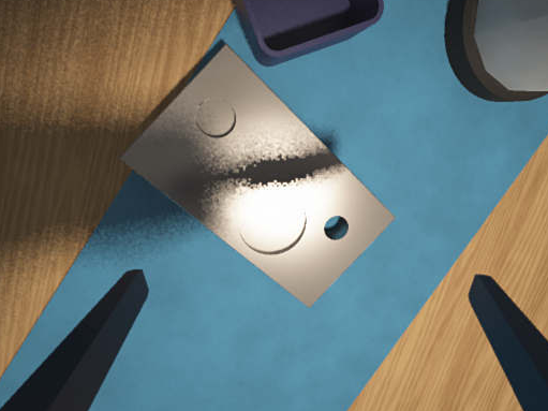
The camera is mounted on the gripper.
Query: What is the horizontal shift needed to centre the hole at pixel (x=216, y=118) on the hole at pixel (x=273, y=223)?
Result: 6.5 centimetres.
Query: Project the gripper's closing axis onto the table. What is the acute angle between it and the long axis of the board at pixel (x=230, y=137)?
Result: 44 degrees.
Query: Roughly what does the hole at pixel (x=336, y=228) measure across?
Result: 1.5 centimetres.
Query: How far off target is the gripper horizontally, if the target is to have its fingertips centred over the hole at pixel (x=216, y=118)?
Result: 5.5 centimetres.
